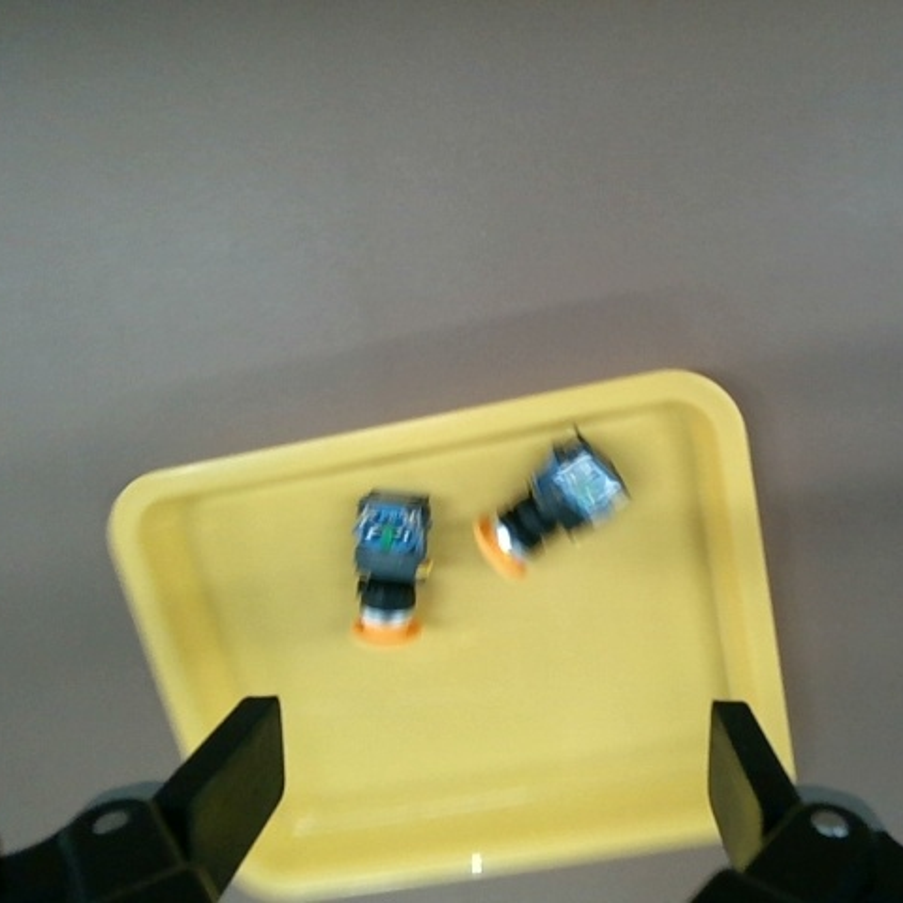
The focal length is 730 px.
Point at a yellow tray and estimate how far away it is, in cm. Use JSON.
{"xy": [533, 734], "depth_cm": 43.0}
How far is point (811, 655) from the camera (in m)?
0.411
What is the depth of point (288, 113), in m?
0.359
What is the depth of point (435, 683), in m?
0.425
